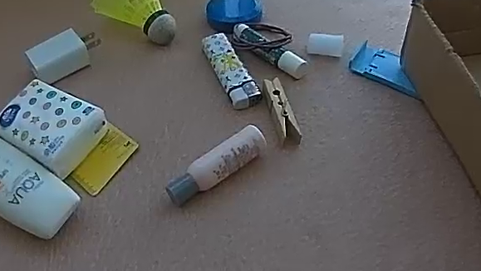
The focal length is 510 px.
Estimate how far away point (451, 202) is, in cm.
31.7
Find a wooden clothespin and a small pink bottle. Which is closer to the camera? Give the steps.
Wooden clothespin: at (272, 89), depth: about 37.8 cm
Small pink bottle: at (244, 145), depth: about 33.4 cm
Compare the depths: 33.4 < 37.8
Closer: small pink bottle
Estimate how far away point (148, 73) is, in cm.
41.4
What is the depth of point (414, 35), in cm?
36.0
